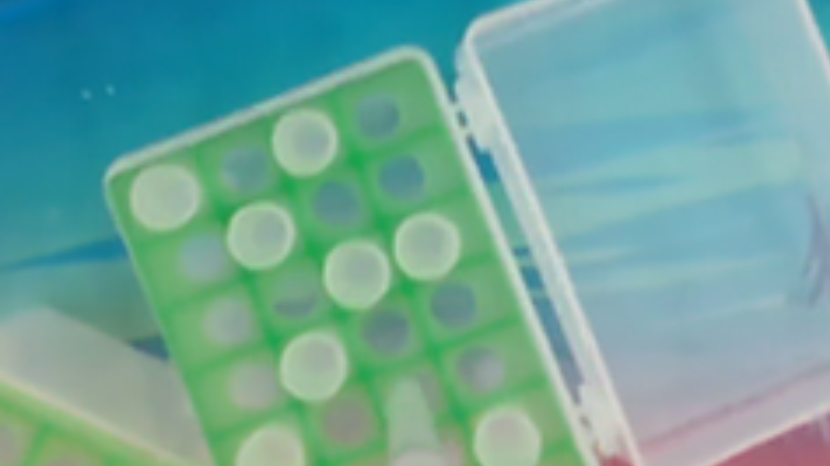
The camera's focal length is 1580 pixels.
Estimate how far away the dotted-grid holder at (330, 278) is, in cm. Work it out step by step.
Physical size ≈ 8.4 cm
Edge pixels: (189, 392), (508, 264)
Apparent size = √((508 − 189)² + (392 − 264)²) = 344 px
Depth = focal length × physical size / apparent size = 1580 × 8.4 / 344 = 38.6 cm
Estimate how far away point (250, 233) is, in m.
0.375
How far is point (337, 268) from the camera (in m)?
0.378
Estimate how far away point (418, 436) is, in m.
0.383
